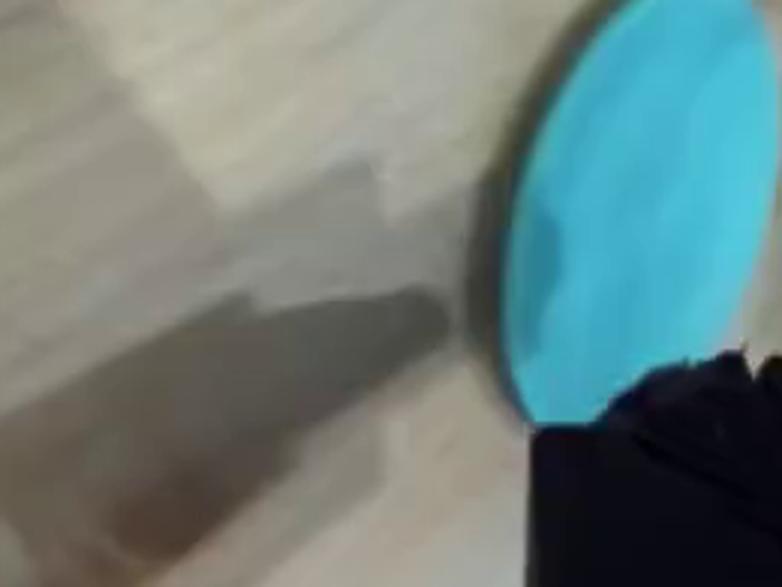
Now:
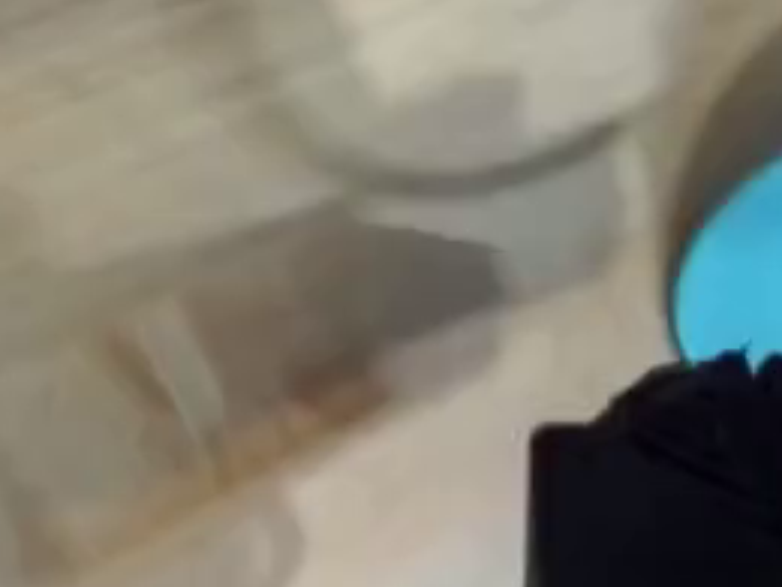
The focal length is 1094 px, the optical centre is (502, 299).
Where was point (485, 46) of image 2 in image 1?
[272, 94]
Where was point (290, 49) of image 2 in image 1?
[34, 123]
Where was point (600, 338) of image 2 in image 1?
[456, 401]
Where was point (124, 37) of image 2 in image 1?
out of view
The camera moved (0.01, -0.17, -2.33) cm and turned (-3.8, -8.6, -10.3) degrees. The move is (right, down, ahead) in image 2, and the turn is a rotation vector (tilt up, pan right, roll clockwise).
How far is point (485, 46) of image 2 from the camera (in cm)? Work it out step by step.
Match in image 1: (272, 94)
Lens distortion: small
Corrected for the turn = (272, 94) rotated by (3.8, 8.6, 10.3) degrees = (483, -1)
Parallax in y = -1 - 46 = -47 px
Pixels from centre = -1 - 299 = -300 px
Depth = (focal length × move down - pixels from centre × move ahead) / parallax = (1094 × (-0.17) - (-300) × (-2.33)) / (-47) = (-185.98 - 699) / (-47) = -884.98 / (-47) = 18.8 cm
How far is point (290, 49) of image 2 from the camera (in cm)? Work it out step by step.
Match in image 1: (34, 123)
Lens distortion: small
Corrected for the turn = (34, 123) rotated by (3.8, 8.6, 10.3) degrees = (255, -6)
Parallax in y = -6 - 49 = -55 px
Pixels from centre = -6 - 299 = -305 px
Depth = (focal length × move down - pixels from centre × move ahead) / parallax = (1094 × (-0.17) - (-305) × (-2.33)) / (-55) = (-185.98 - 710.65) / (-55) = -896.63 / (-55) = 16.3 cm
